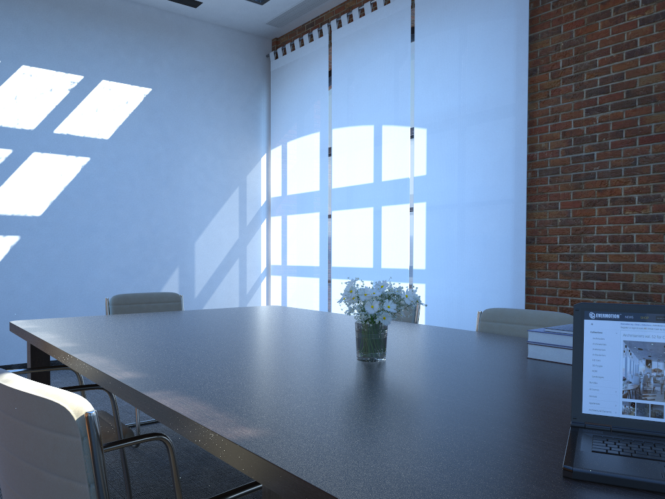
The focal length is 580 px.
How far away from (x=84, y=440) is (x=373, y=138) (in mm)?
5147

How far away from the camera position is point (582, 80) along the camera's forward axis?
4.19 meters

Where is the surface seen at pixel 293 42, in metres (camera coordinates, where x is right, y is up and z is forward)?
(-0.48, 2.78, 6.96)

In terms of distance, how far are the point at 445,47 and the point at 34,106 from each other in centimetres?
408

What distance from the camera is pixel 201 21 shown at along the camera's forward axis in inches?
272

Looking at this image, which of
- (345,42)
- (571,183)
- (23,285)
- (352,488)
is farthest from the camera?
(345,42)

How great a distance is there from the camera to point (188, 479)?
305cm

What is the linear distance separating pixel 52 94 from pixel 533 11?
4672 mm

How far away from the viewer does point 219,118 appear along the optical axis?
7070mm

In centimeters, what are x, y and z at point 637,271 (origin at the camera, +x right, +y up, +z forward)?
(207, 0, 391)

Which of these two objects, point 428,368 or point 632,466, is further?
point 428,368

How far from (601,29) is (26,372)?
4238 mm

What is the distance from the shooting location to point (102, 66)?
621 cm

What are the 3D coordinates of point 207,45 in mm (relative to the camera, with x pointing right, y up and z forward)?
(-1510, 2737, 6951)

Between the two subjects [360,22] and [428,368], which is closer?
[428,368]

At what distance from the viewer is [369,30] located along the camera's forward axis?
589 cm

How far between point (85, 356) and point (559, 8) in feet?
13.5

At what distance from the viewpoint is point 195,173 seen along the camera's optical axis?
6896mm

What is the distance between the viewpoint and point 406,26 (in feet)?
18.0

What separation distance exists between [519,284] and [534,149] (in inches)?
41.8

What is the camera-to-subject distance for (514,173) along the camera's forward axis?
15.0 ft

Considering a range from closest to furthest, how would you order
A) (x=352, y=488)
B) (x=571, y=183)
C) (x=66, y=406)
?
(x=352, y=488) < (x=66, y=406) < (x=571, y=183)

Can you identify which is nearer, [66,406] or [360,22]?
[66,406]
